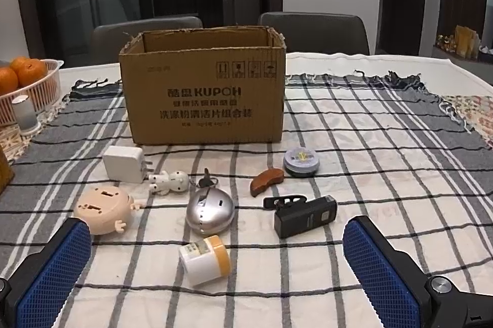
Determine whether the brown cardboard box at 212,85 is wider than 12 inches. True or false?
False.
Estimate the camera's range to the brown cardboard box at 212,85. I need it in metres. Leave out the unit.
0.423
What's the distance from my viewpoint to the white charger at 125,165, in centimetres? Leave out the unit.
39.7
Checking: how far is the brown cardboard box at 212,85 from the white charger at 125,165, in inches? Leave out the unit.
6.2
